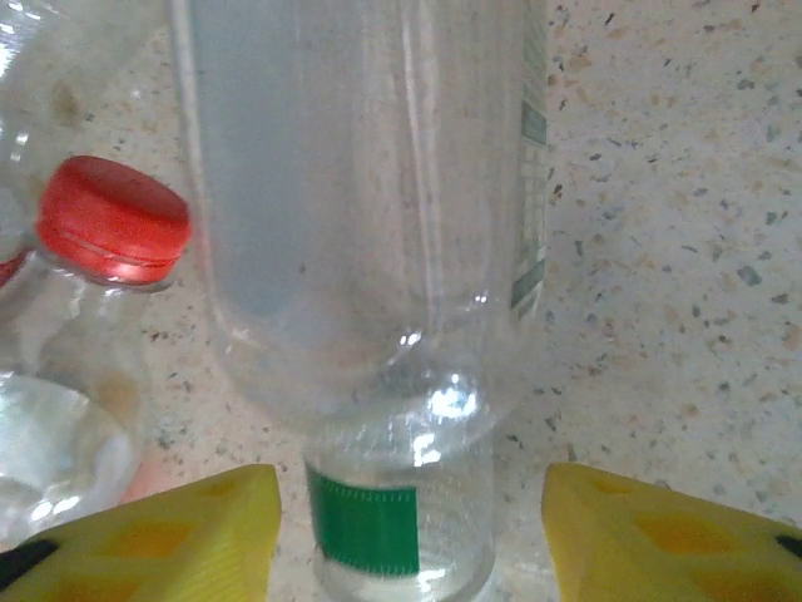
how much further does the gripper need to advance to be level with the glossy red cap
(in mm)
30 mm
Sideways and up-down adjustment to point the claw at the glossy red cap, in mm?
left by 62 mm and up by 43 mm
